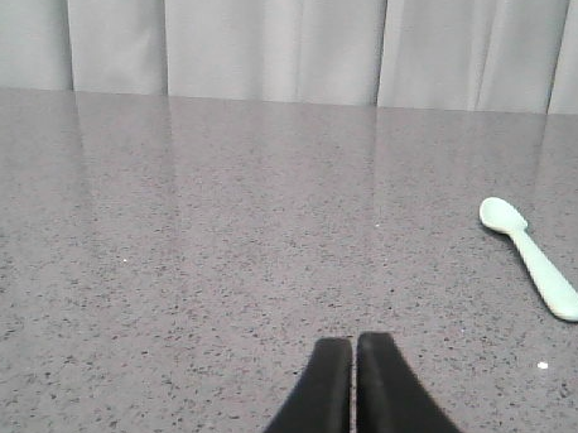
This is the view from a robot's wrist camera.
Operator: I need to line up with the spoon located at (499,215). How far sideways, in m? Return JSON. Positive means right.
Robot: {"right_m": 0.117}
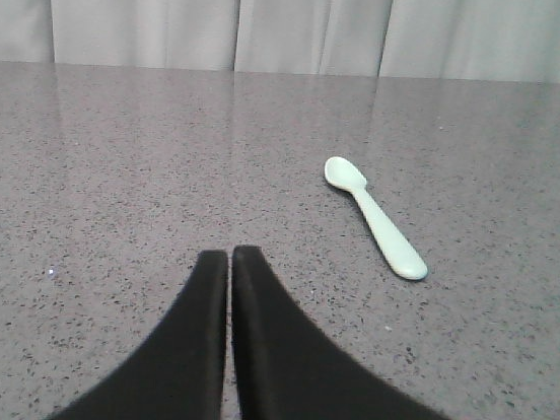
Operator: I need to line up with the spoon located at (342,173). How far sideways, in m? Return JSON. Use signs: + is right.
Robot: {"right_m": 0.102}
